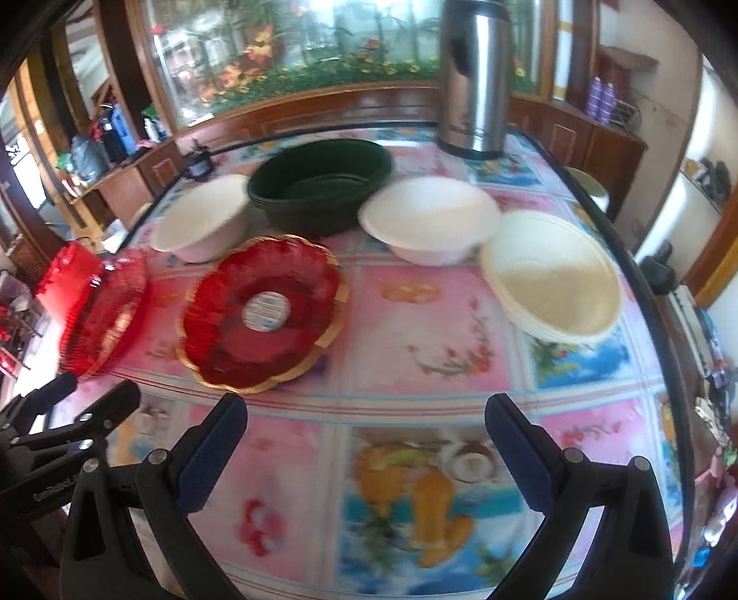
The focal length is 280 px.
Prompt: Point x=443, y=76 is how far from the camera? No need to be exact. Answer in a sentence.
Response: The range from the camera to point x=443, y=76 is 32 centimeters.

Prompt: Checking: how far is point x=266, y=200 from my camera right now? No need to be exact. Answer in a sentence.
Response: Relative to the camera, point x=266, y=200 sits at a depth of 26 centimeters.

Prompt: depth of point x=478, y=361
No need to be exact. Answer in a sentence.
Response: The distance between the lens and point x=478, y=361 is 21 centimeters.

Prompt: Estimate the camera's range to point x=431, y=118. No need to be exact. Answer in a sentence.
Response: Along the camera's viewing axis, point x=431, y=118 is 100 centimeters out.

Prompt: How far into the scene is point x=382, y=428, counting from the camera? No need to be exact. Answer in a sentence.
Response: Looking through the camera, point x=382, y=428 is about 19 centimeters away.

